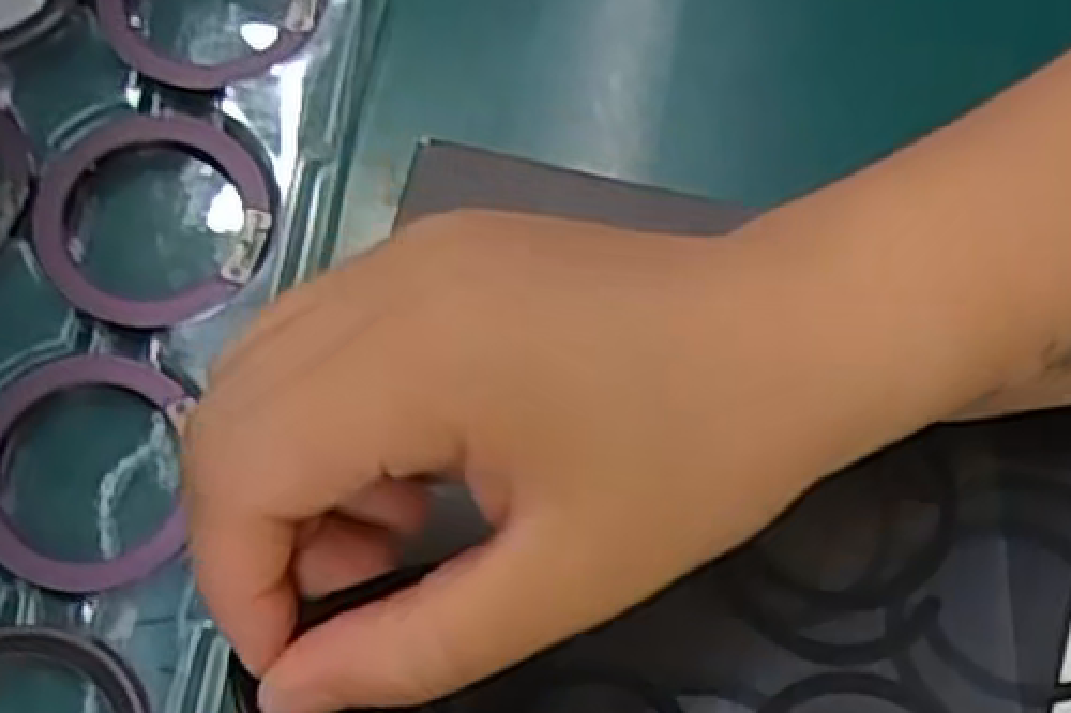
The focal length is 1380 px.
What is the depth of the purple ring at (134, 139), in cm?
34.4
